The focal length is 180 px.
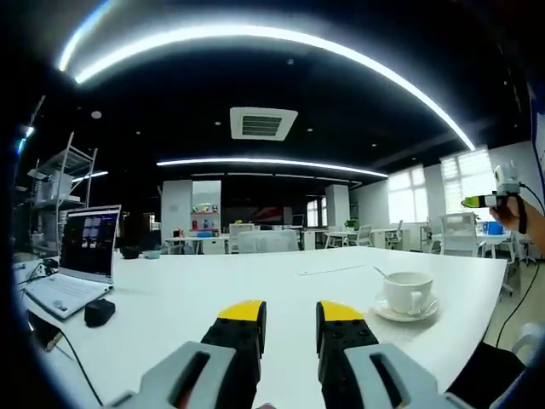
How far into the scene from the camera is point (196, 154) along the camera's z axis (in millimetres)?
3473

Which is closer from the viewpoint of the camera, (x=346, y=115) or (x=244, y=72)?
(x=244, y=72)

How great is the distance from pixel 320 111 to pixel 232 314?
113.74 inches

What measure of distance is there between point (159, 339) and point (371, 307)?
15.86 inches

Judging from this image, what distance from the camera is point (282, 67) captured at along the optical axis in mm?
1474

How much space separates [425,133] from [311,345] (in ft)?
13.344

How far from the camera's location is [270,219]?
578.4 centimetres

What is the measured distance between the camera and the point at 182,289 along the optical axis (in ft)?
1.430

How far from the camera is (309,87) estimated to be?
1.821 m

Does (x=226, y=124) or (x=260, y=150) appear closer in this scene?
(x=226, y=124)

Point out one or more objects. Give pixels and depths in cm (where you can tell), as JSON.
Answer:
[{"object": "open laptop", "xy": [78, 258]}, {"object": "white coffee cup", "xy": [407, 291], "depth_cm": 23.3}, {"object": "black mouse", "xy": [100, 313]}, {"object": "white table", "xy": [255, 277], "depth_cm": 61.3}, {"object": "spoon", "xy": [380, 272]}]

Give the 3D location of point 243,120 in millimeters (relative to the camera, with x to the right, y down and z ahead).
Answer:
(-617, -1473, 2288)

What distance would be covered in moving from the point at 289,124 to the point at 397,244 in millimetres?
4148

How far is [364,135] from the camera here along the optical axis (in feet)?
9.873

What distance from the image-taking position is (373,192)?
6.120m

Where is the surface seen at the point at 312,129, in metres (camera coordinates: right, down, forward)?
(0.465, -1.625, 2.891)

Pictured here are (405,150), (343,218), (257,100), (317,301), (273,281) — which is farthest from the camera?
(343,218)

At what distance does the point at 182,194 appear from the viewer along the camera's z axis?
5.022 meters
